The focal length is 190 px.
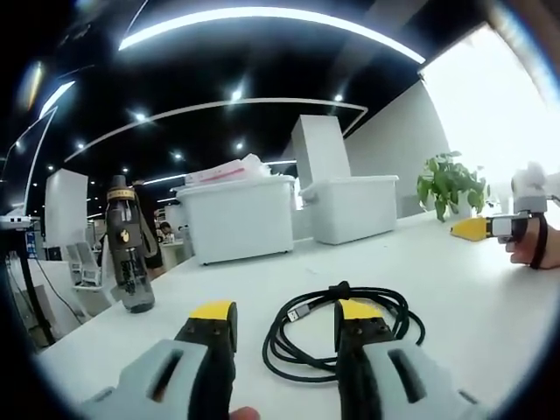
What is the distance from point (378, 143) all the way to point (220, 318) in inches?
151.42

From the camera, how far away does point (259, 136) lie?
386.9 centimetres

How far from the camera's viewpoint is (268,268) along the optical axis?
0.48m

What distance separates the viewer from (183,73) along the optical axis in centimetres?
166.8

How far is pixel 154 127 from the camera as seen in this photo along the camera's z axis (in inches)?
99.66

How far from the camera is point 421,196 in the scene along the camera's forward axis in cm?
70.5

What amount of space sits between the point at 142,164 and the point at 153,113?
200.8 cm

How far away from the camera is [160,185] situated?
4.42 metres

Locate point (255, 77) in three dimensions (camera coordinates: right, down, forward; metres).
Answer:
(-0.454, -1.960, 2.115)

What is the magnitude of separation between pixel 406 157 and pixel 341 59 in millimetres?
1842

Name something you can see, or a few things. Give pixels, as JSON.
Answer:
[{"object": "dark water bottle", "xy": [128, 254]}, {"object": "black data cable", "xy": [341, 290]}, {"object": "white desktop", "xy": [472, 297]}, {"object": "potted plant", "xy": [448, 188]}]

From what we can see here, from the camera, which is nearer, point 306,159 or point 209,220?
point 209,220

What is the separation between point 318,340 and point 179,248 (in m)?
2.59

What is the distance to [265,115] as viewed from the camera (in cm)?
319.8

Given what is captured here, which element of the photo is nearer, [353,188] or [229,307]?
[229,307]

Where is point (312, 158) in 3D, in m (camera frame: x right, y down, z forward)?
(0.418, -0.863, 2.831)

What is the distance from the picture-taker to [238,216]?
0.61 m

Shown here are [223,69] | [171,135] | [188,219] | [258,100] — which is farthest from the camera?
[171,135]
